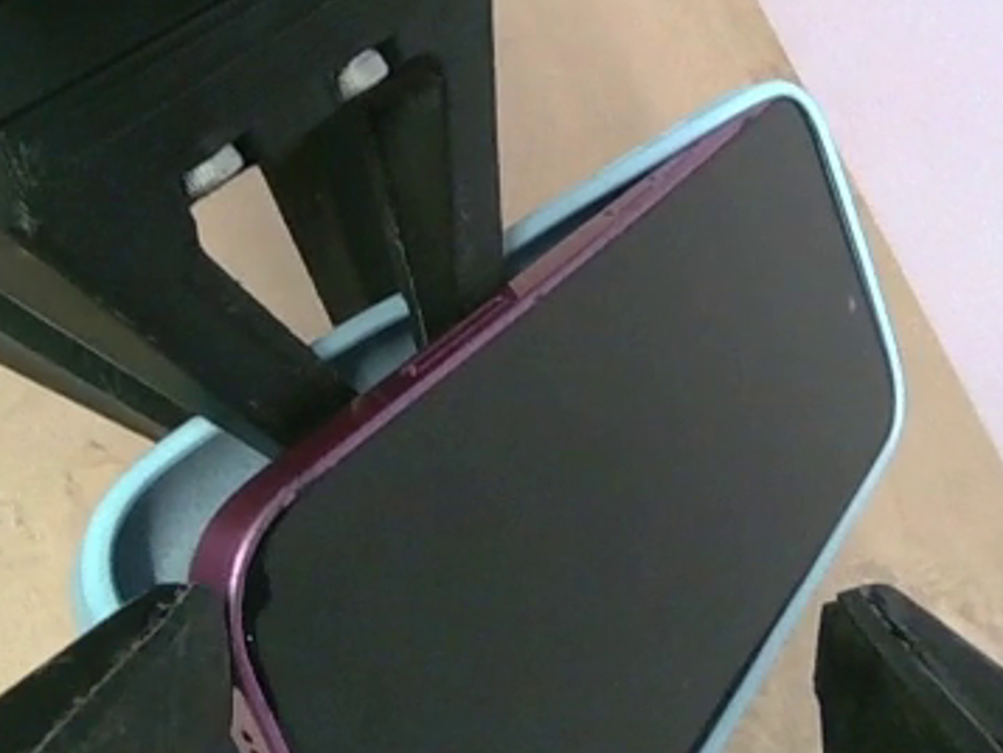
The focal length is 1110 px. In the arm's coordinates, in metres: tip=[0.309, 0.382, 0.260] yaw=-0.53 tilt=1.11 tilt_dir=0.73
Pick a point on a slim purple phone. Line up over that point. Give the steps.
Slim purple phone: pixel (504, 591)
Going straight down, the gripper lands at: (410, 689)
Offset right in the picture ≈ 0.013 m
Offset up in the picture ≈ 0.012 m
Picture right, in the arm's axes = (cos(yaw), sin(yaw)) = (cos(-0.53), sin(-0.53)) = (0.863, -0.506)
Picture up, in the arm's axes = (-sin(yaw), cos(yaw)) = (0.506, 0.863)
Move = offset right * picture right + offset up * picture up = 0.013 * (0.863, -0.506) + 0.012 * (0.506, 0.863) = (0.017, 0.004) m
New position = tip + move = (0.309, 0.382) + (0.017, 0.004) = (0.326, 0.386) m
Distance to move = sqrt(0.017^2 + 0.004^2) = 0.017 m
Lined up already (within 0.02 m)? 0.017 < 0.02, so yes
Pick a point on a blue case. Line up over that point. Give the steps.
Blue case: pixel (150, 521)
Going straight down, the gripper lands at: (410, 689)
Offset right in the picture ≈ -0.027 m
Offset up in the picture ≈ 0.016 m
Picture right, in the arm's axes = (cos(yaw), sin(yaw)) = (cos(-0.53), sin(-0.53)) = (0.863, -0.506)
Picture up, in the arm's axes = (-sin(yaw), cos(yaw)) = (0.506, 0.863)
Move = offset right * picture right + offset up * picture up = -0.027 * (0.863, -0.506) + 0.016 * (0.506, 0.863) = (-0.015, 0.027) m
New position = tip + move = (0.309, 0.382) + (-0.015, 0.027) = (0.294, 0.409) m
Distance to move = sqrt((-0.015)^2 + 0.027^2) = 0.031 m
Lined up already (within 0.02 m)? 0.031 >= 0.02, so no
